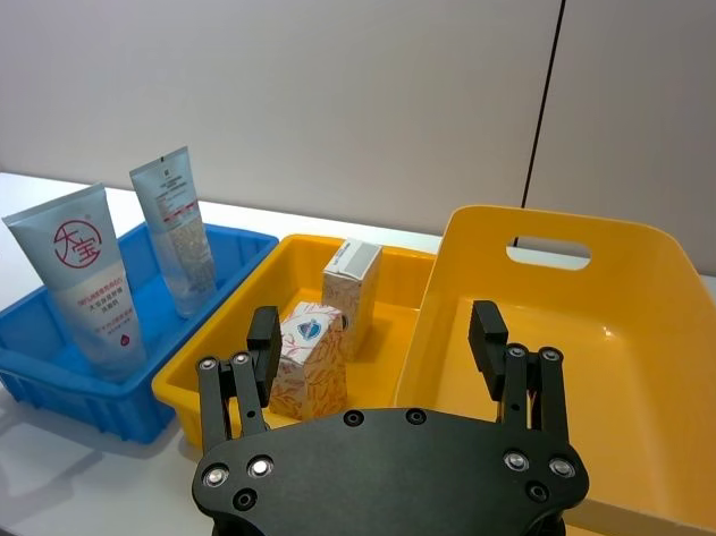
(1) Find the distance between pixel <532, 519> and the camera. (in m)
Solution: 0.098m
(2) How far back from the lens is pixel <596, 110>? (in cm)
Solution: 42.4cm
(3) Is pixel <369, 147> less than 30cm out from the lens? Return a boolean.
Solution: false
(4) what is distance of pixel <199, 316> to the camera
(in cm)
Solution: 34.5cm
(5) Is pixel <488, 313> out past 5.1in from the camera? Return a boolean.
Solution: true
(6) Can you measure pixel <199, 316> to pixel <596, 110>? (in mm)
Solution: 407mm
